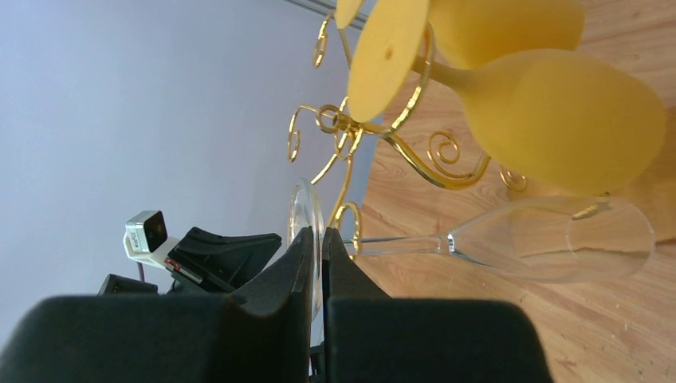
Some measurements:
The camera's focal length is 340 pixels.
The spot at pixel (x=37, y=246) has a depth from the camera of 0.74m.
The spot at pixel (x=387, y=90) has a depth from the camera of 0.16m.
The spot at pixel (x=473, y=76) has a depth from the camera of 0.19m.
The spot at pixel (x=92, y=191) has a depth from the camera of 0.75m.
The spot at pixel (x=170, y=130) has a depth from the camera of 0.79m.
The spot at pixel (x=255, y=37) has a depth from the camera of 0.81m.
